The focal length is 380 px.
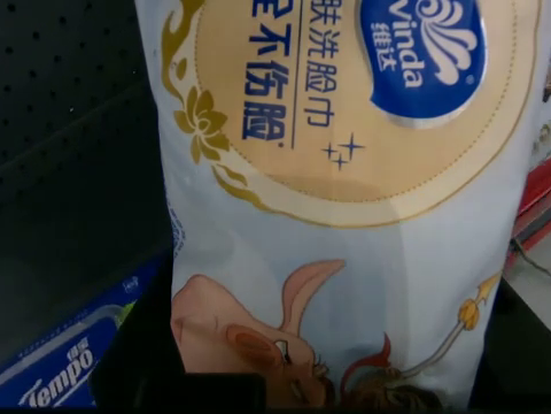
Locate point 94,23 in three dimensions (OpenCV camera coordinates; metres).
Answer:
(-0.162, -0.163, 0.345)

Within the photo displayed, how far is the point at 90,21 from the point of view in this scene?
1.122 feet

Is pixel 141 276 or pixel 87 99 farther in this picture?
pixel 87 99

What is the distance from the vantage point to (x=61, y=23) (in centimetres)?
33.2

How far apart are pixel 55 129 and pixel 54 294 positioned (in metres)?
0.167

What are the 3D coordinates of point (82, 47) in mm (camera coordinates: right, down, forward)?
(-178, -146, 355)

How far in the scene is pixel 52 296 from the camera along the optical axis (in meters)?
0.357

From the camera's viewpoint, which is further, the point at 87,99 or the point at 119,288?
the point at 87,99

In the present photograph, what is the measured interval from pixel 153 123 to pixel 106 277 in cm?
17.9

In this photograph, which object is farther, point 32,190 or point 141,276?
point 32,190

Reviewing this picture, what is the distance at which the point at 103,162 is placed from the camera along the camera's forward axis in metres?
0.422

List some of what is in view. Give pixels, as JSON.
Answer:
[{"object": "bag", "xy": [347, 173]}]

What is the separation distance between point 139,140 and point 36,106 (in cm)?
9.9

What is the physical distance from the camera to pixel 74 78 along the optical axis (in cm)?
37.0

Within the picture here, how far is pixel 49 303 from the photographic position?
0.354 metres

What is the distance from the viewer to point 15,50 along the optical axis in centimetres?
32.8

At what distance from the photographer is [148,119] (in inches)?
17.30

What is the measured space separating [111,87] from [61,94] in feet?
0.153
